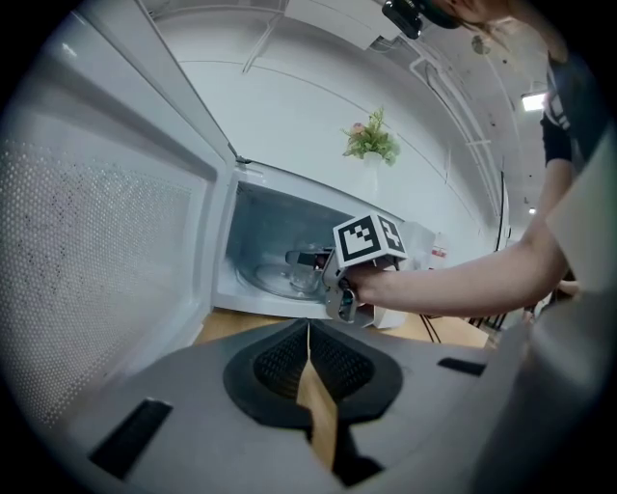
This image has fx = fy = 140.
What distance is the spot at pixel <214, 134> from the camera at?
10.1 centimetres

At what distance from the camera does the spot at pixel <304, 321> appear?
9.9 centimetres

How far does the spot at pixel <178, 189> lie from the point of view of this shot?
9.2 centimetres

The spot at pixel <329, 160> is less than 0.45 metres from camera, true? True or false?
false

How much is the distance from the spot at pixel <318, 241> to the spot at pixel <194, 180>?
43.4 centimetres

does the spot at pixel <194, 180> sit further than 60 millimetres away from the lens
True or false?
true

